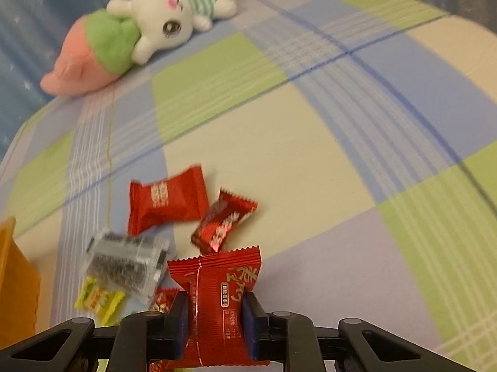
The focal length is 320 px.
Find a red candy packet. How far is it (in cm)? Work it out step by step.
Location: (176, 199)
Opposite edges: (130, 209), (206, 190)
Apparent span = sqrt((206 - 130)^2 + (209 - 190)^2) = 78 px
Actual span ≈ 6.4 cm
Depth = focal length * actual span / apparent span = 320 * 6.4 / 78 = 26.3 cm
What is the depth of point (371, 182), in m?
0.203
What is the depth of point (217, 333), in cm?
13.1
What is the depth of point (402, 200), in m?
0.185
